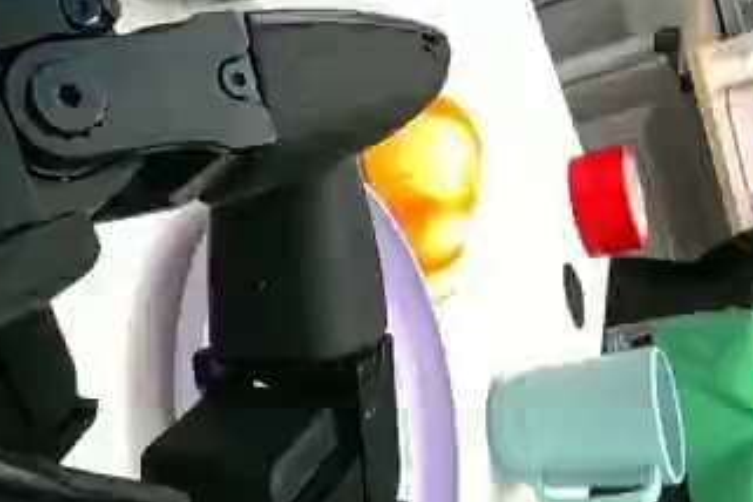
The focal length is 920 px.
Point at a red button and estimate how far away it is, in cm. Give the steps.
Location: (604, 200)
Endpoints: (597, 148), (618, 254)
Size in pixels = sqrt((618 - 597)**2 + (254 - 148)**2) = 108 px
Physical size ~ 9.4 cm
Depth = focal length * physical size / size in pixels = 920 * 9.4 / 108 = 80.1 cm
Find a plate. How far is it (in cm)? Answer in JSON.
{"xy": [418, 477], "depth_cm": 40.8}
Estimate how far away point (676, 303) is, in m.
1.39
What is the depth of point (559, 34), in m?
2.04
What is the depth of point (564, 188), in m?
0.78
